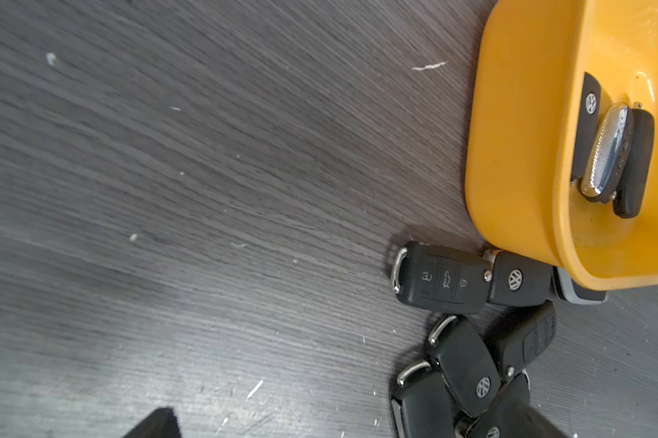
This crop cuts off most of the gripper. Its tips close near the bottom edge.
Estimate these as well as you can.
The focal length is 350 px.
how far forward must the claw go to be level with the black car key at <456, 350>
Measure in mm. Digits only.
88
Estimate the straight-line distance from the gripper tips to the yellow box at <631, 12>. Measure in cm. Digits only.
29.8
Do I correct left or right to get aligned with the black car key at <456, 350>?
right
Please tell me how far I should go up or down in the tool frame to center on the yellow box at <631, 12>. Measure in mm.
up 108
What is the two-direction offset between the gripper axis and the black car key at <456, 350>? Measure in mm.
right 70, down 59
